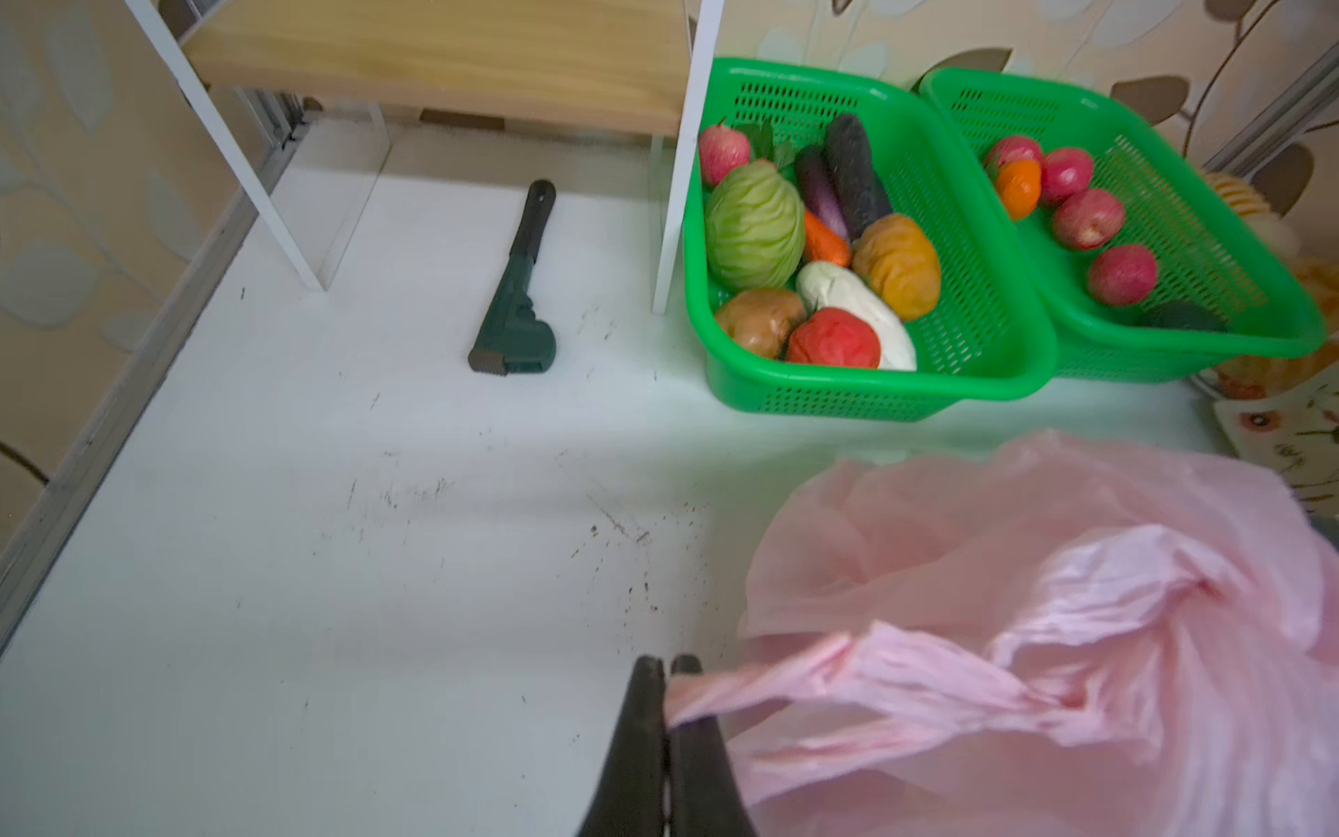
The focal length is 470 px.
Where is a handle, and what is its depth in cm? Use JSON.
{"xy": [541, 193], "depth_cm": 46.3}
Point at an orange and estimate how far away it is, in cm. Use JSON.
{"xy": [1020, 176], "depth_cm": 51.2}
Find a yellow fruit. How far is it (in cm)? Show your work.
Location: (895, 259)
Endpoints: (867, 228), (937, 301)
Size in pixels = sqrt((937 - 867)**2 + (301 - 228)**2) = 101 px
Real size ~ 8.3 cm
Distance from the camera = focal length * real size / size in pixels = 470 * 8.3 / 101 = 38.6 cm
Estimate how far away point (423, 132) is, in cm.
51.0
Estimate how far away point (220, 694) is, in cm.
25.1
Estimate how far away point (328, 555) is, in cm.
29.1
